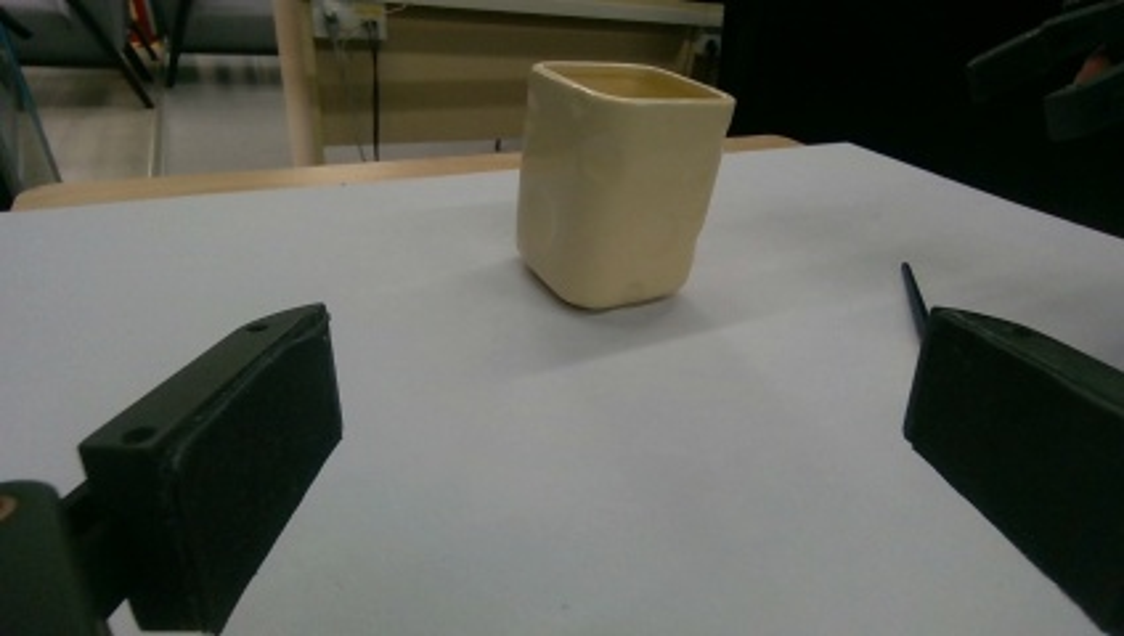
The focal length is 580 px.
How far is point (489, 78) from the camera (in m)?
1.653
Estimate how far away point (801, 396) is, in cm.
27.2
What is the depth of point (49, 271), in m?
0.290
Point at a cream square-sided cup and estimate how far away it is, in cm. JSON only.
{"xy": [626, 123], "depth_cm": 24.8}
